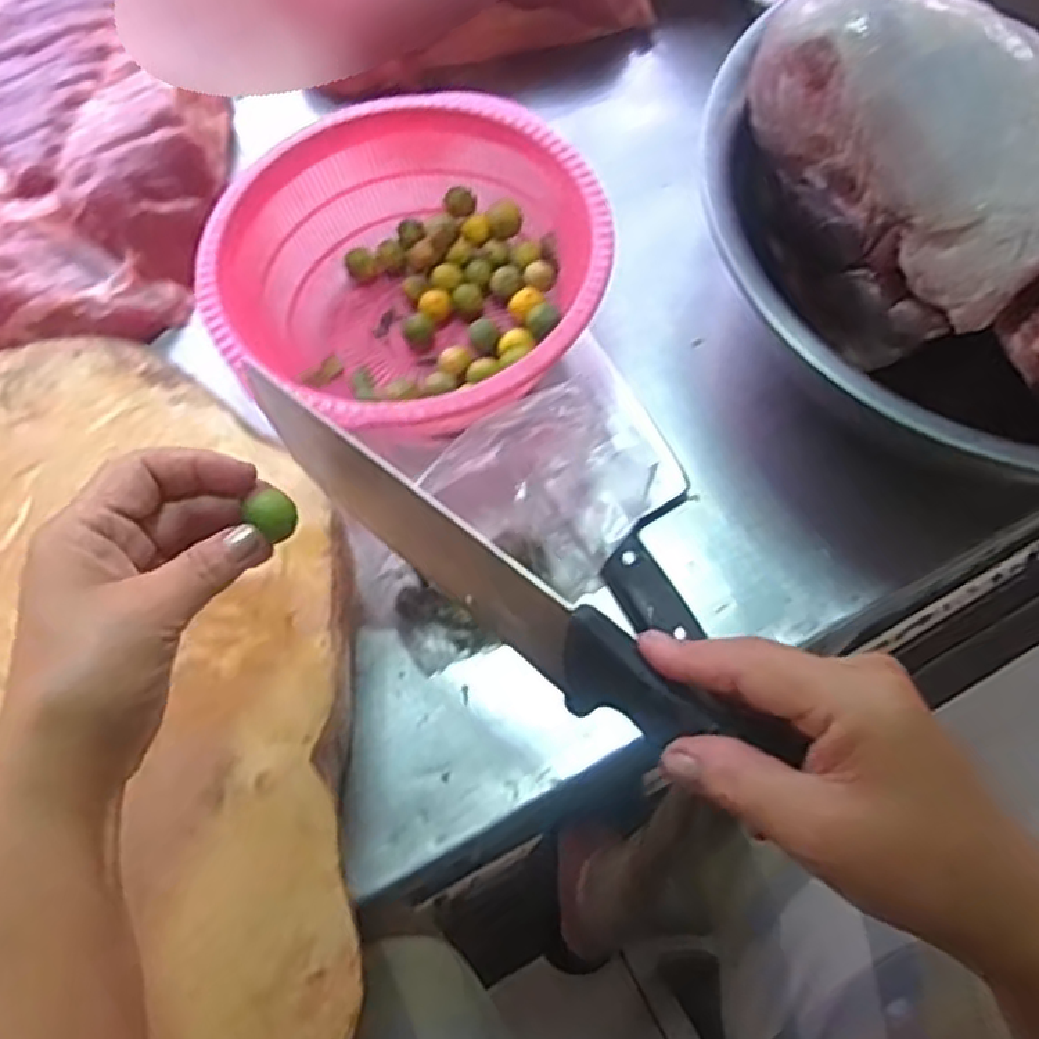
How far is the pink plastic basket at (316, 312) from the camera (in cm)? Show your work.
Edge pixels: (194, 266), (613, 263)
Physical span across the line of sight: about 26.3 cm
Span in the image = sqrt((613 - 194)^2 + (266 - 263)^2) = 419 px
Focal length: about 880 px
Distance = focal length * physical span / span in the image = 880 * 26.3 / 419 = 55.2 cm
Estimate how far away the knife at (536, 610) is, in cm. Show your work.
Edge pixels: (246, 381), (805, 755)
Physical span across the line of sight: about 27.7 cm
Span in the image = sqrt((805 - 246)^2 + (755 - 381)^2) = 673 px
Distance = focal length * physical span / span in the image = 880 * 27.7 / 673 = 36.2 cm
